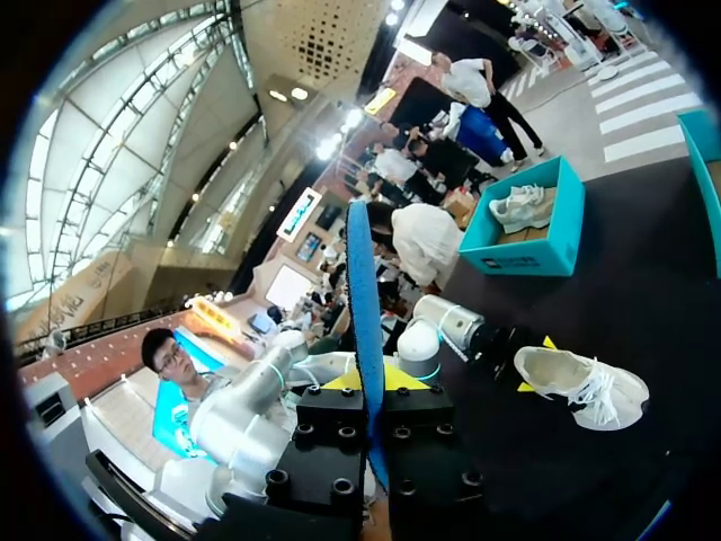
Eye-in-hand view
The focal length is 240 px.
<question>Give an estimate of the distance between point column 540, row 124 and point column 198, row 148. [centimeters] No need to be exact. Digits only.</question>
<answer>641</answer>
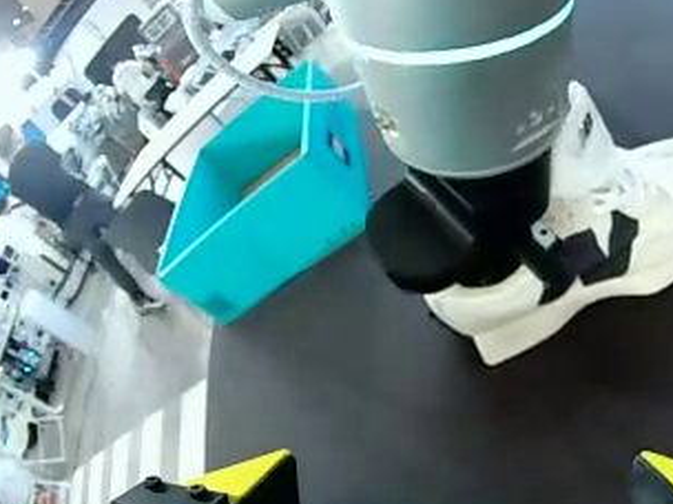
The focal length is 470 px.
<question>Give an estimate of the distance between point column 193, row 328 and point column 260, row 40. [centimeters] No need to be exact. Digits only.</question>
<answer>163</answer>
